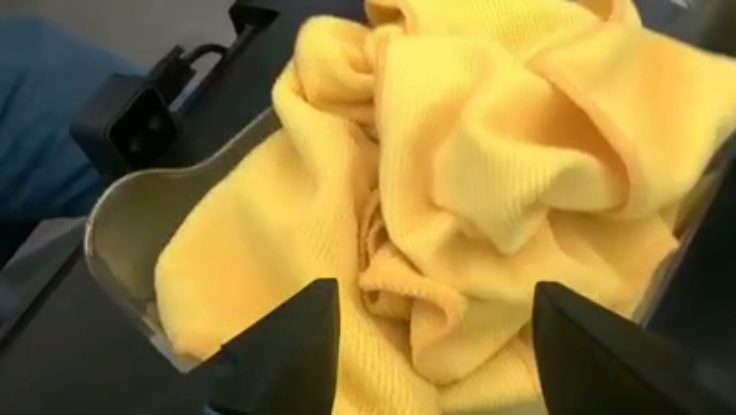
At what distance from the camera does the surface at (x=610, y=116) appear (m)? The surface at (x=610, y=116) sits about 0.177 metres away.
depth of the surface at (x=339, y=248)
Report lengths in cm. 18.0 centimetres from the camera.
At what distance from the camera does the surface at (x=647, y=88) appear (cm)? 21.2 centimetres, roughly.
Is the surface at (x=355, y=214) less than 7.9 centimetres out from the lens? no
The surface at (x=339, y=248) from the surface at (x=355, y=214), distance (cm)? Roughly 1.4 centimetres in a straight line.
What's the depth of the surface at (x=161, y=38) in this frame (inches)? Looks like 61.6 inches.
